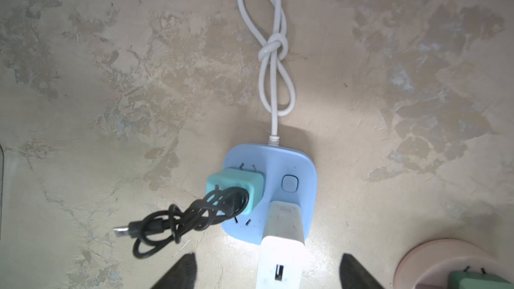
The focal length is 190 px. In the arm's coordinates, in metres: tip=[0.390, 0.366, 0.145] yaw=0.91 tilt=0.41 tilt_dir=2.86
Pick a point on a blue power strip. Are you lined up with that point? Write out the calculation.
Blue power strip: at (286, 168)
Spot straight below the gripper: (279, 228)
Offset right in the image ≈ 0.002 m
Offset up in the image ≈ 0.035 m
Image right, in the arm's axes = (cos(yaw), sin(yaw)) = (cos(0.91), sin(0.91)) = (0.614, 0.790)
Image up, in the arm's axes = (-sin(yaw), cos(yaw)) = (-0.790, 0.614)
Move = offset right * image right + offset up * image up = 0.002 * (0.614, 0.790) + 0.035 * (-0.790, 0.614) = (-0.026, 0.023) m
Goal = tip + move = (0.390, 0.366) + (-0.026, 0.023) = (0.364, 0.389) m
Distance to move = sqrt((-0.026)^2 + 0.023^2) = 0.035 m
Lined up (within 0.02 m)? 0.035 >= 0.02, so no
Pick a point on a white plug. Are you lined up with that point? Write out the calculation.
White plug: at (283, 242)
Spot straight below the gripper: (279, 228)
Offset right in the image ≈ 0.004 m
Offset up in the image ≈ -0.006 m
Image right, in the arm's axes = (cos(yaw), sin(yaw)) = (cos(0.91), sin(0.91)) = (0.614, 0.790)
Image up, in the arm's axes = (-sin(yaw), cos(yaw)) = (-0.790, 0.614)
Move = offset right * image right + offset up * image up = 0.004 * (0.614, 0.790) + (-0.006) * (-0.790, 0.614) = (0.007, -0.001) m
Goal = tip + move = (0.390, 0.366) + (0.007, -0.001) = (0.397, 0.365) m
Distance to move = sqrt(0.007^2 + (-0.001)^2) = 0.007 m
Lined up (within 0.02 m)? 0.007 < 0.02, so yes
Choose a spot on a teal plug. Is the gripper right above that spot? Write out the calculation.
Teal plug: at (221, 180)
Spot straight below the gripper: (279, 228)
Offset right in the image ≈ -0.048 m
Offset up in the image ≈ 0.031 m
Image right, in the arm's axes = (cos(yaw), sin(yaw)) = (cos(0.91), sin(0.91)) = (0.614, 0.790)
Image up, in the arm's axes = (-sin(yaw), cos(yaw)) = (-0.790, 0.614)
Move = offset right * image right + offset up * image up = -0.048 * (0.614, 0.790) + 0.031 * (-0.790, 0.614) = (-0.054, -0.019) m
Goal = tip + move = (0.390, 0.366) + (-0.054, -0.019) = (0.336, 0.347) m
Distance to move = sqrt((-0.054)^2 + (-0.019)^2) = 0.057 m
Lined up (within 0.02 m)? 0.057 >= 0.02, so no
